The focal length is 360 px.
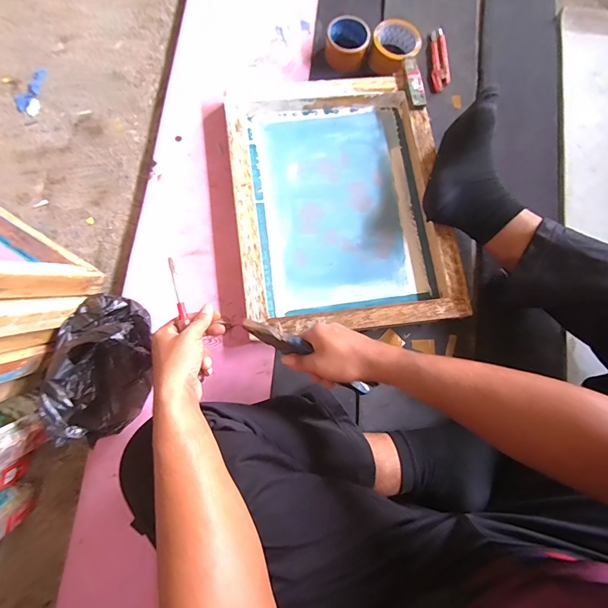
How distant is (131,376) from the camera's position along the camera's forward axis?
0.578 meters

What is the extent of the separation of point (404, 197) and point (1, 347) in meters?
0.672

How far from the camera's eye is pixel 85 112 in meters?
0.691

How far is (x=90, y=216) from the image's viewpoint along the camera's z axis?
0.653 meters

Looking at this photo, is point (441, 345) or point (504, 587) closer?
point (504, 587)

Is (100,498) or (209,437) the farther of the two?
(100,498)

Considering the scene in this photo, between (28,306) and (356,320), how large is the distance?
18.47 inches

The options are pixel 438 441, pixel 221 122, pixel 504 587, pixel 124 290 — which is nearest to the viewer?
pixel 504 587

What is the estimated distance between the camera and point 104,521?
1.752ft

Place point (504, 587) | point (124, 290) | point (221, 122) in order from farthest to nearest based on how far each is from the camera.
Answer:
point (221, 122) → point (124, 290) → point (504, 587)

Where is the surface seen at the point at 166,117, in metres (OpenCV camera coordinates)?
(-0.259, -0.351, 0.674)

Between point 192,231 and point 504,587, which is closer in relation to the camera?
point 504,587

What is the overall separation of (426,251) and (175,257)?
442 mm

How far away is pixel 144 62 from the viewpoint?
72.1 cm

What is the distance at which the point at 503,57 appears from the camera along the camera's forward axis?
2.544ft

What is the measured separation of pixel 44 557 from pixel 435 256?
0.772m

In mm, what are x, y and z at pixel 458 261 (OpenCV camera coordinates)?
(263, -73, 611)

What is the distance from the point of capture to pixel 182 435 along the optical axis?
390 mm

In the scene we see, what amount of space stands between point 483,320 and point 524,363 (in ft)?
0.324

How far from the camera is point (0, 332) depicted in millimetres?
440

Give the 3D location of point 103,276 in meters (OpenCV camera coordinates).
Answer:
(-0.346, -0.047, 0.617)

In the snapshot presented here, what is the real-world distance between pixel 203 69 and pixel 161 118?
0.433ft

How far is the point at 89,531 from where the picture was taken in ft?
1.714
